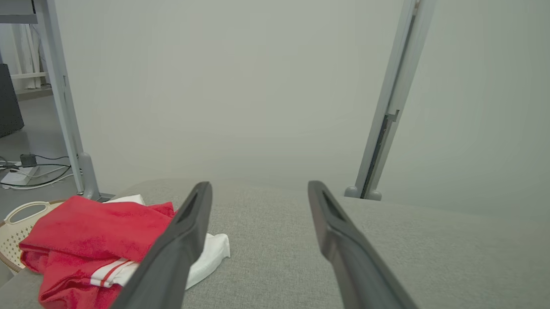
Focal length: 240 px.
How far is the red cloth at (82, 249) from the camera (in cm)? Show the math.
Real span ~ 13.4 cm
Endpoints: (42, 305), (116, 202)
Apparent span = sqrt((116 - 42)**2 + (305 - 202)**2) = 127 px
Distance from the camera = focal length * real span / apparent span = 240 * 13.4 / 127 = 25.3 cm
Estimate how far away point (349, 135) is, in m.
0.750
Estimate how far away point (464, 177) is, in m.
0.742
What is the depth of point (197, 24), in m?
0.667
